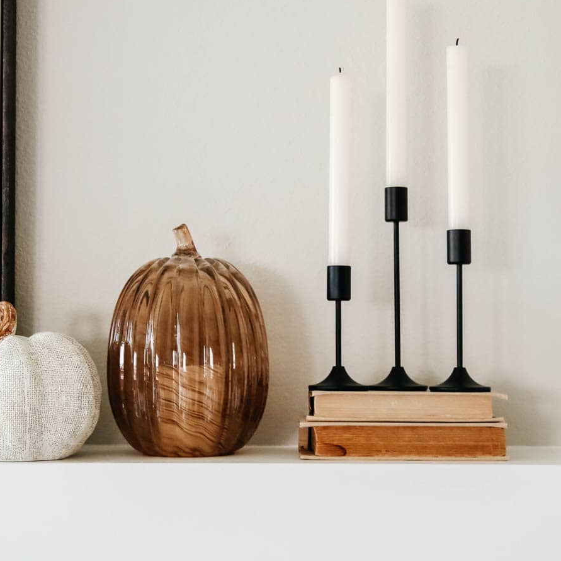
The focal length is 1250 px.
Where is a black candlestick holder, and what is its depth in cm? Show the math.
Location: (398, 217)
Edge pixels: (396, 187), (398, 389)
Span in the image = sqrt((398 - 396)^2 + (389 - 187)^2) = 202 px
Actual span: about 21.7 cm
Depth = focal length * actual span / span in the image = 1250 * 21.7 / 202 = 134.3 cm
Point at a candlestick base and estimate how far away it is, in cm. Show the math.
Location: (460, 383)
Edge pixels: (432, 385), (490, 388)
Span in the image = sqrt((490 - 432)^2 + (388 - 385)^2) = 58 px
Actual span: about 6.1 cm
Depth = focal length * actual span / span in the image = 1250 * 6.1 / 58 = 131.5 cm
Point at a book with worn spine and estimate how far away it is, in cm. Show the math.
Location: (402, 425)
Edge pixels: (300, 425), (504, 427)
Span in the image = sqrt((504 - 300)^2 + (427 - 425)^2) = 204 px
Actual span: about 20.8 cm
Depth = focal length * actual span / span in the image = 1250 * 20.8 / 204 = 127.5 cm
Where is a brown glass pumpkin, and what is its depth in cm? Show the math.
Location: (187, 356)
Edge pixels: (184, 224), (189, 454)
Span in the image = sqrt((189 - 184)^2 + (454 - 224)^2) = 230 px
Actual span: about 24.1 cm
Depth = focal length * actual span / span in the image = 1250 * 24.1 / 230 = 131.0 cm
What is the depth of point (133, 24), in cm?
144.9
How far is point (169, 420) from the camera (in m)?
1.29
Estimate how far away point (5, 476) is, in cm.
123.8
